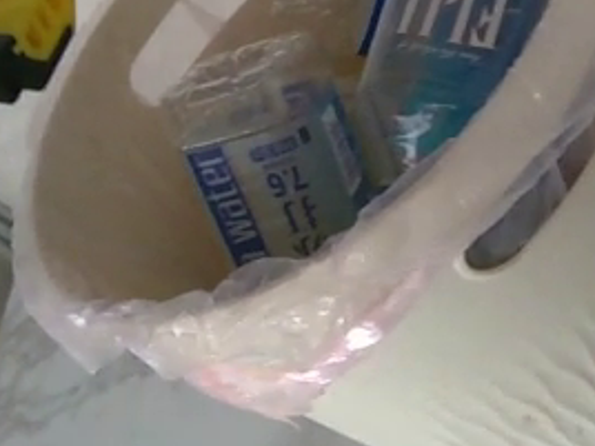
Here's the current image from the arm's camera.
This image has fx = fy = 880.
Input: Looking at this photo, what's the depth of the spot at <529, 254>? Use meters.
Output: 0.272 m
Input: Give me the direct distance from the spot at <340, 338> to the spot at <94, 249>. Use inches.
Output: 6.2 in
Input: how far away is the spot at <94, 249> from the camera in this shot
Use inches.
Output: 14.9 in
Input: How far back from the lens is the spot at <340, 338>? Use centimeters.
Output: 25.9 cm
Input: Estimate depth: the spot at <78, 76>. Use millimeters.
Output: 417 mm
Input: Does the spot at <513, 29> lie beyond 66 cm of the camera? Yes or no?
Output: no
